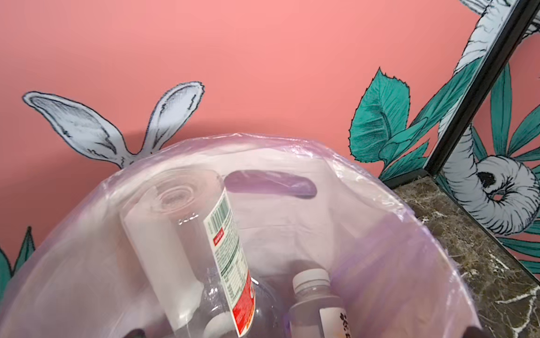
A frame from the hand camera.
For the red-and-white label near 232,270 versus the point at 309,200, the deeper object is the point at 309,200.
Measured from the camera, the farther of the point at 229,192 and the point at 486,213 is the point at 486,213.
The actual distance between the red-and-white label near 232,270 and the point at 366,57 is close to 37 centimetres.
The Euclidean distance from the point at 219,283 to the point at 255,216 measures 10 centimetres.
